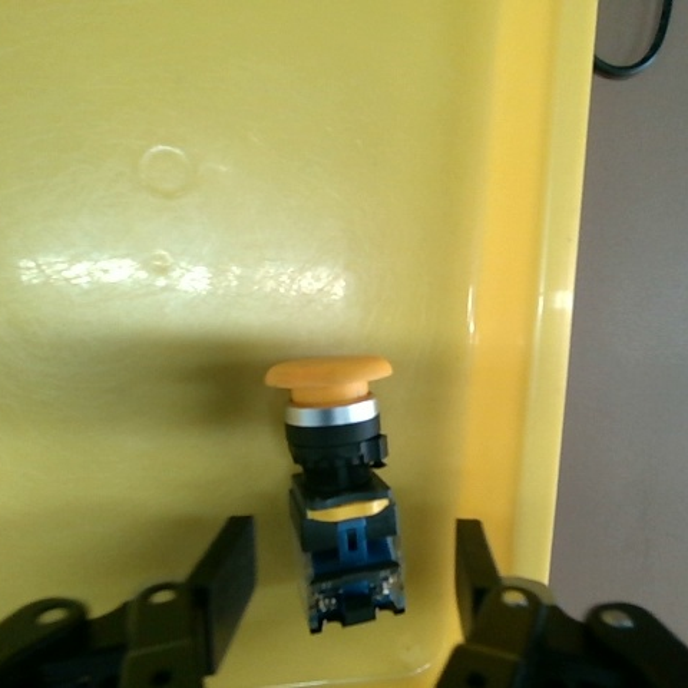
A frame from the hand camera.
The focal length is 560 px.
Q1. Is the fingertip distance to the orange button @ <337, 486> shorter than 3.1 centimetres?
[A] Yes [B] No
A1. [A] Yes

